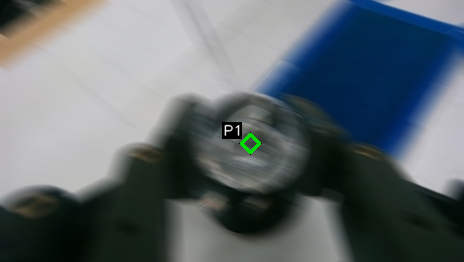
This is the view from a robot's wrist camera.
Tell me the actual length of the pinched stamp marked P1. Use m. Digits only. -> 0.063
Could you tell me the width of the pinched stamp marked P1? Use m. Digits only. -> 0.036
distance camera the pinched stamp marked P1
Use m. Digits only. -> 0.094
